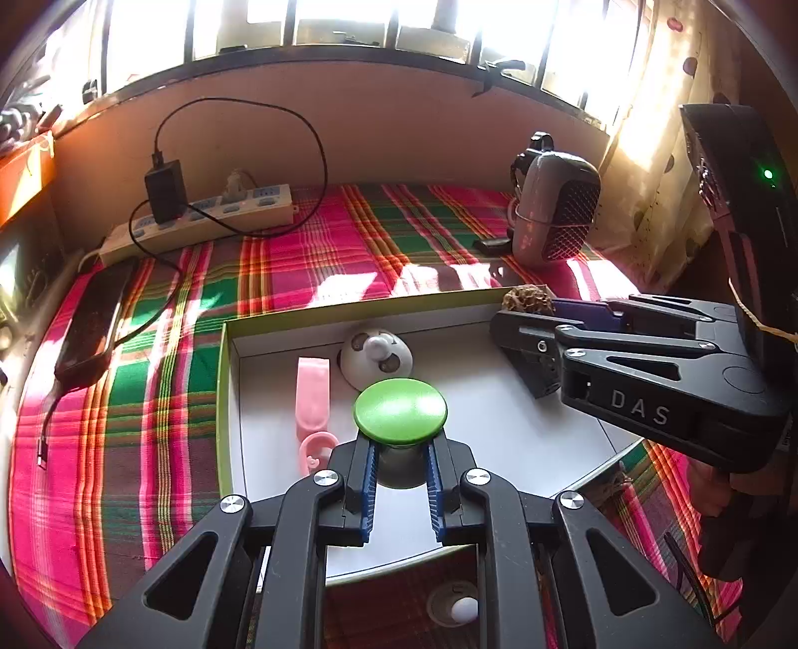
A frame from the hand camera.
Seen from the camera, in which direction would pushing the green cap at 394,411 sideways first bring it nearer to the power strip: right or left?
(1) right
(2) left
(2) left
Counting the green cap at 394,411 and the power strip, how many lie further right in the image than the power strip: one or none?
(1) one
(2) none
(1) one
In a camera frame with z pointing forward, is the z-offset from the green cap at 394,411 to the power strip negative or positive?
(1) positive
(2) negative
(1) positive
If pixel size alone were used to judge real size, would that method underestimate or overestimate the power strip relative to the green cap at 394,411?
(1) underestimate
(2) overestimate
(1) underestimate
